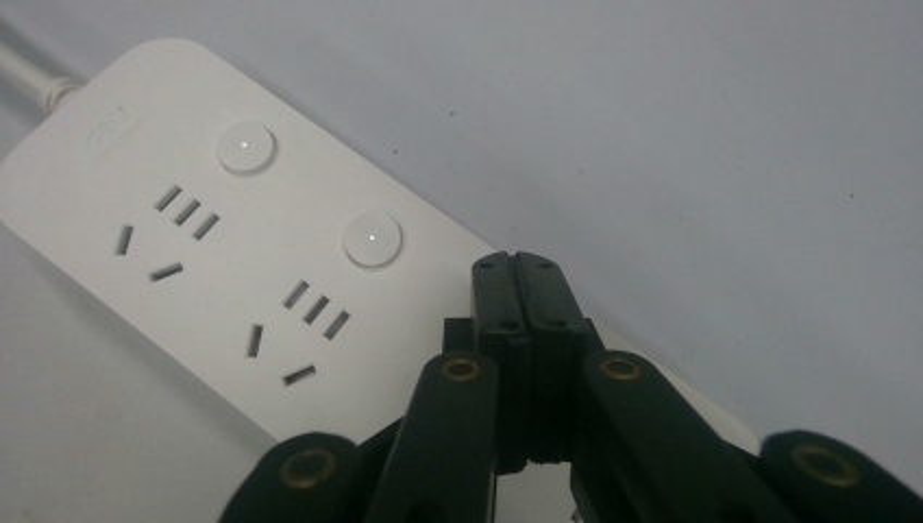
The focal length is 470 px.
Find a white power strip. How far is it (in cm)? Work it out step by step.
Location: (244, 238)
Opposite edges: (161, 347), (315, 127)
Size in the image = sqrt((315 - 161)^2 + (347 - 127)^2) = 269 px
Physical size: about 6.5 cm
Depth = focal length * physical size / size in the image = 470 * 6.5 / 269 = 11.4 cm
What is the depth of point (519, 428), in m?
0.075
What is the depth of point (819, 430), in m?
0.147
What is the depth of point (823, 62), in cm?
17.9
